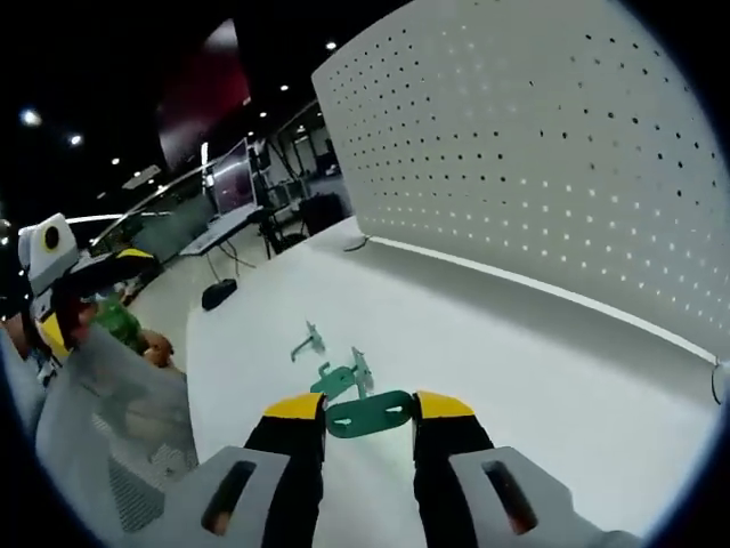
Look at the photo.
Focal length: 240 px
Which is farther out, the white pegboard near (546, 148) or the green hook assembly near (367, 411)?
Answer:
white pegboard
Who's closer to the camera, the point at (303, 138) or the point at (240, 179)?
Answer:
point at (240, 179)
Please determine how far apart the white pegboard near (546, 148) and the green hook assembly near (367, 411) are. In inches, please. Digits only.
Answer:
10.1
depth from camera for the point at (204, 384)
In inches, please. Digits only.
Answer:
9.9
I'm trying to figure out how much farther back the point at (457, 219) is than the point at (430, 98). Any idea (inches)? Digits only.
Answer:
3.2
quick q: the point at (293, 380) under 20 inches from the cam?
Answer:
Yes.
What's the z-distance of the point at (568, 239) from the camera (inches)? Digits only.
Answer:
7.2
